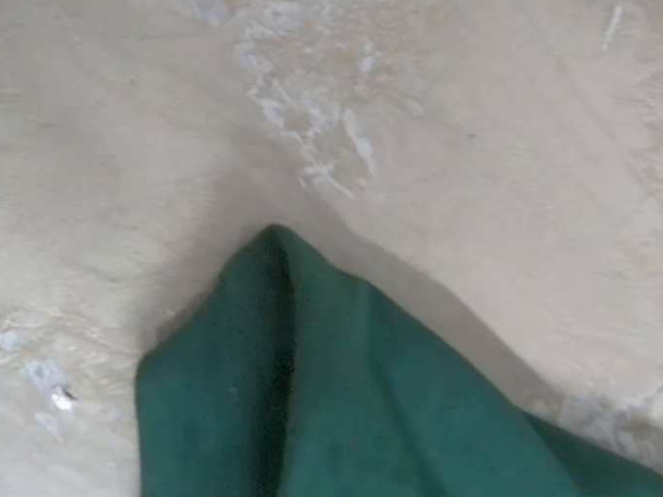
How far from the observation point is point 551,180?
0.173 meters

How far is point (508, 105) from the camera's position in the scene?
0.170 metres

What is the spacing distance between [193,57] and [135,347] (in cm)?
6.6

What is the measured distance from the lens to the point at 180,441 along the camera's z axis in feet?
0.502

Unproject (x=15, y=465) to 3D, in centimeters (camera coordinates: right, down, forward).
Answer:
(-7.4, 4.7, 15.1)

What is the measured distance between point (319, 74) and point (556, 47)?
6.3cm

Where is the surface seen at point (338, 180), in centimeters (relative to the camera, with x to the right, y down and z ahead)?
(0.1, -1.6, 16.3)

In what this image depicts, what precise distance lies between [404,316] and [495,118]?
0.173 ft

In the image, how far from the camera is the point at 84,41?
15.0 centimetres

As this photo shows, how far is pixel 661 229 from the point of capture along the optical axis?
17.9cm

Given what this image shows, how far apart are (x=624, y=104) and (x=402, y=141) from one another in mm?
61

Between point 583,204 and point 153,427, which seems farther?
point 583,204

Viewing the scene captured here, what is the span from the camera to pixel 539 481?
0.550 ft

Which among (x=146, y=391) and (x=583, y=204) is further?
(x=583, y=204)

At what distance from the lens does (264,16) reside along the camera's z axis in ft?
0.518

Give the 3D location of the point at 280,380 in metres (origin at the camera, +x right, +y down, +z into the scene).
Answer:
(-0.013, 0.029, 0.155)

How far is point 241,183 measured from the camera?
15.8 centimetres

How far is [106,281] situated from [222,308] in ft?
0.091

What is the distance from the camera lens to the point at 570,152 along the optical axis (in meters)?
0.174

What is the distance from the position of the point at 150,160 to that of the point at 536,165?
0.097 meters

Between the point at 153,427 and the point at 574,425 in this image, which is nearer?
the point at 153,427
